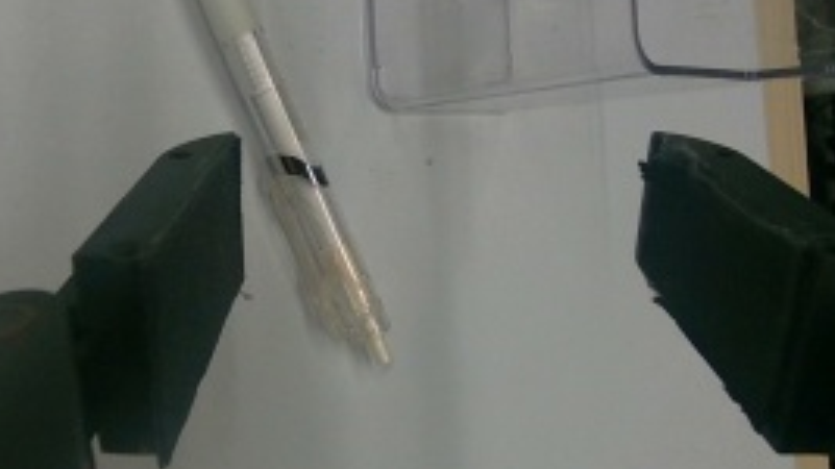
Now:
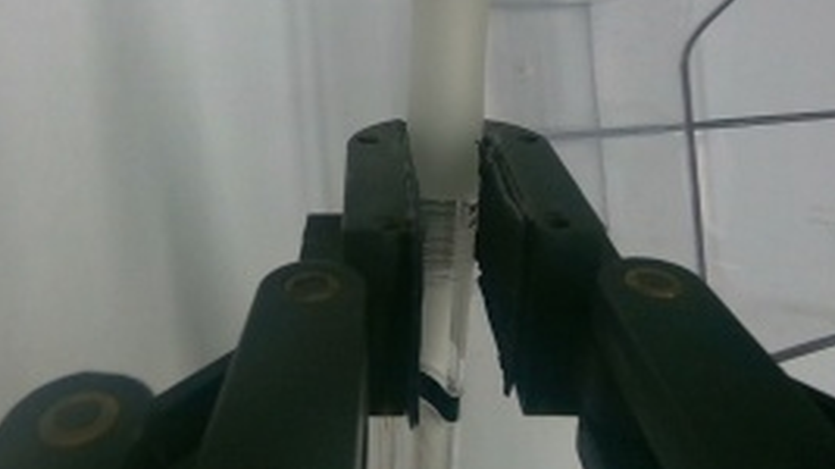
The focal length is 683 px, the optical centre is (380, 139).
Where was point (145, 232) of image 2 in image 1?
out of view
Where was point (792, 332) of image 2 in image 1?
hidden
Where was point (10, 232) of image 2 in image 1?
out of view
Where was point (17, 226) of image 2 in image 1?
out of view
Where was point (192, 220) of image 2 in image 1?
out of view
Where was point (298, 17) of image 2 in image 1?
out of view
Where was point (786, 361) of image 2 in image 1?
hidden
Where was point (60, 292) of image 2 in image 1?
out of view
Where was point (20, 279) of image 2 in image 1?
out of view
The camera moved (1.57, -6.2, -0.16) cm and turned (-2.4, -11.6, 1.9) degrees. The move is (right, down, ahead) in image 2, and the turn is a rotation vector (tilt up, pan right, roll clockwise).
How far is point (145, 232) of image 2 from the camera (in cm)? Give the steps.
Same point in image 1: out of view, so can't triangulate
Estimated depth: about 15.9 cm
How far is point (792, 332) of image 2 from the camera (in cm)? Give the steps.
Same point in image 1: hidden, so can't triangulate
Estimated depth: about 24.7 cm
